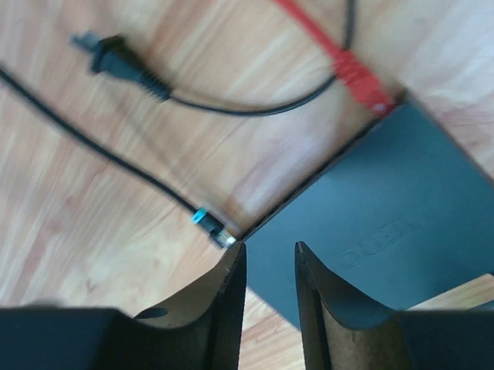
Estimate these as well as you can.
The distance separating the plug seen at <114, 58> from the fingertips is 13.0 cm.
